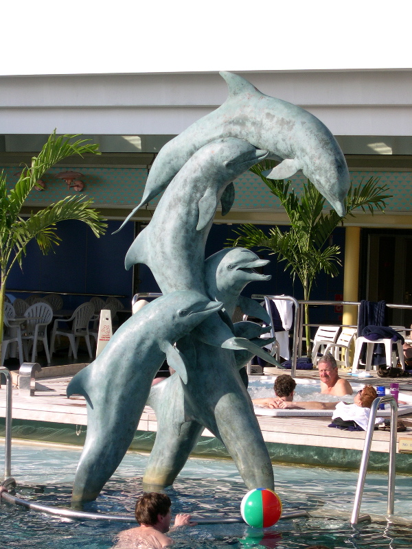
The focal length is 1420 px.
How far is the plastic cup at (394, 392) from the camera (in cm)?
1354.7
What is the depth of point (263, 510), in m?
8.62
